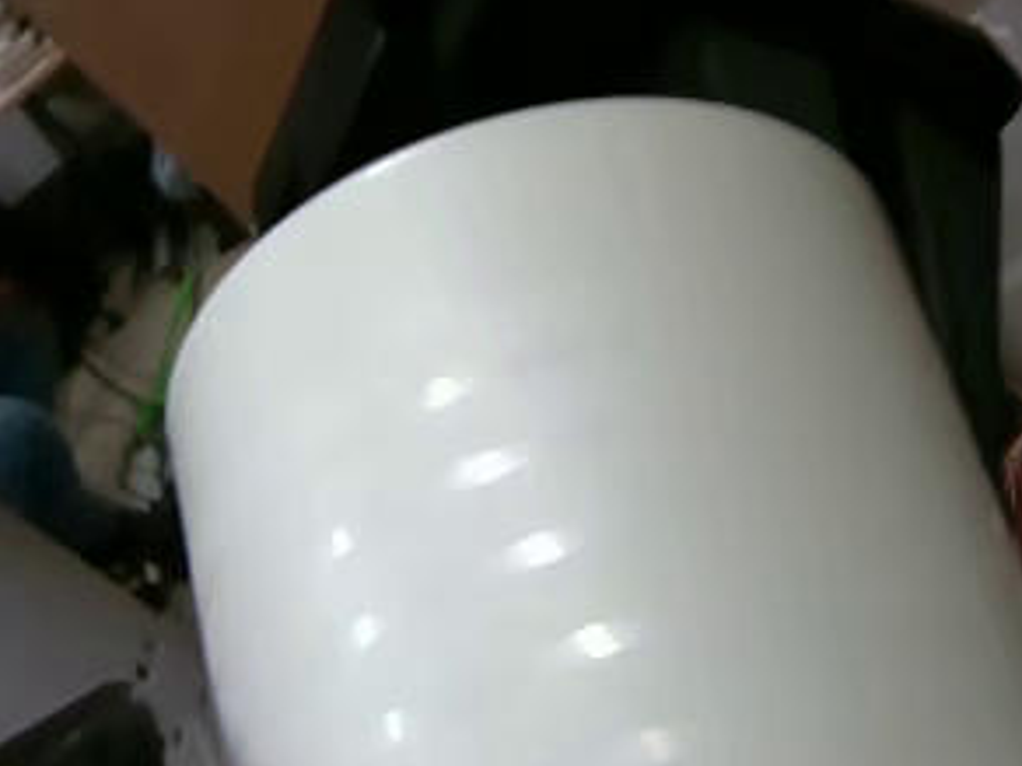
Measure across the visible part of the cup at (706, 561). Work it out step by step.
Real span ≈ 6.0 cm
Edges: (208, 653), (997, 508)
Span in pixels = sqrt((997 - 208)^2 + (653 - 508)^2) = 802 px
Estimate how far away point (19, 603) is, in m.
0.364
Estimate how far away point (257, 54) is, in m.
0.871
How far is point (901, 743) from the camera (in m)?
0.067
